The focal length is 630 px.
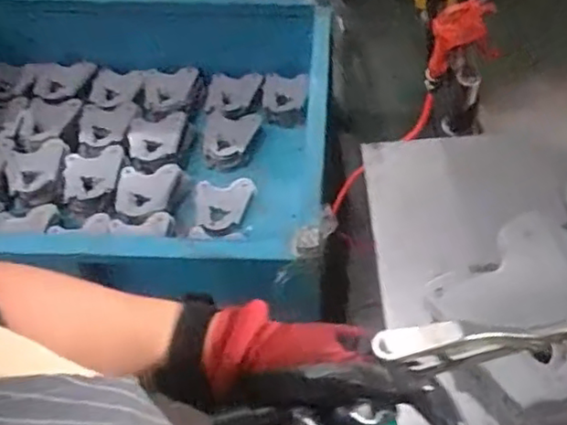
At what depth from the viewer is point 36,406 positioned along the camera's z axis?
0.868 ft

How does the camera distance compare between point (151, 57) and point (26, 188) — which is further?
point (151, 57)

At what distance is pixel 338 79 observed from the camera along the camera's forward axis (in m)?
1.68

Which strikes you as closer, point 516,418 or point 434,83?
point 516,418

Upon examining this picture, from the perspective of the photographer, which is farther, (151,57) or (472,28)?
(151,57)

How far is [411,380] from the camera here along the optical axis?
38.5 cm

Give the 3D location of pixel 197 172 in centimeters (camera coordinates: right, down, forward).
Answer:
(-21.5, -10.4, 161.8)

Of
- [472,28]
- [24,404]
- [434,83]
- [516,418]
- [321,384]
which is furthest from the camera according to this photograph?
[434,83]

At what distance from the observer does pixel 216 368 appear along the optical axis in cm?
41.5

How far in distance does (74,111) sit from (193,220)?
1.426ft

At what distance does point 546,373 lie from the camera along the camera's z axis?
1.641 ft

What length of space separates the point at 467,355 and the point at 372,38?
1.33 meters

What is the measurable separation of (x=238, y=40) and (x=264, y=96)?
16.3 cm

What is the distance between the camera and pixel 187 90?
1696mm

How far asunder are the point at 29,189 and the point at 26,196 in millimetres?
20

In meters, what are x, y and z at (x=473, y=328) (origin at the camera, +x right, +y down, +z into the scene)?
(0.120, 0.073, 0.395)

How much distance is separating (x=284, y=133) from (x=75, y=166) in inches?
20.67

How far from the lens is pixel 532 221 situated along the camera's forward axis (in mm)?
572

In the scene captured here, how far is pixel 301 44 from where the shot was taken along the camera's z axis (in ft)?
5.40

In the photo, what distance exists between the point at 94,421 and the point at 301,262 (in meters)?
0.87

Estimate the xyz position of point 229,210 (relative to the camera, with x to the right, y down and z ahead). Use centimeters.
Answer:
(-13.3, -0.7, 159.8)

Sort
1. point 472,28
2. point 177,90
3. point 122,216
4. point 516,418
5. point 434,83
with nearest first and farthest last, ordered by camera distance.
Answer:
point 516,418
point 472,28
point 434,83
point 122,216
point 177,90

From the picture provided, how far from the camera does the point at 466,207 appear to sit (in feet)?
2.31
